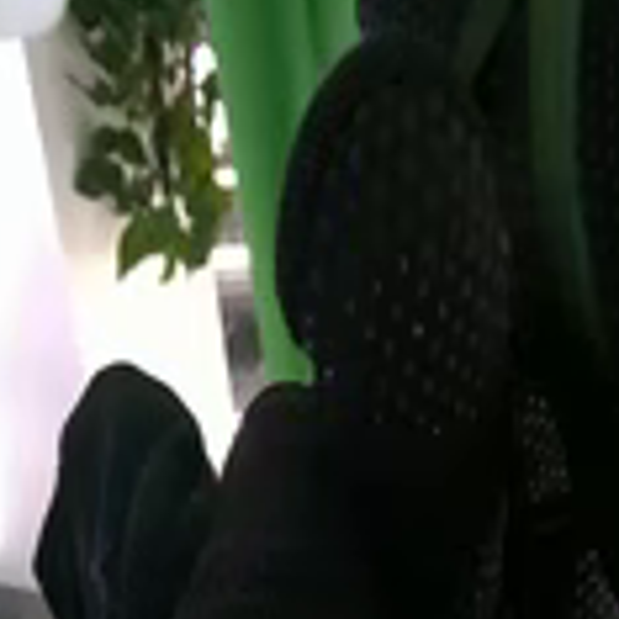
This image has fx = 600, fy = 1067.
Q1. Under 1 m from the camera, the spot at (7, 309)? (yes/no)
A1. No.

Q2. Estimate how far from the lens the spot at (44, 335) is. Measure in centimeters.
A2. Roughly 274.5 cm.

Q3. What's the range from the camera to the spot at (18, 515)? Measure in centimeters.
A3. Roughly 303.8 cm.

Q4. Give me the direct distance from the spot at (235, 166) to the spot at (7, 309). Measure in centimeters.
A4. Roughly 185.5 cm.

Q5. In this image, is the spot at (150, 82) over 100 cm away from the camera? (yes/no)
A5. Yes.

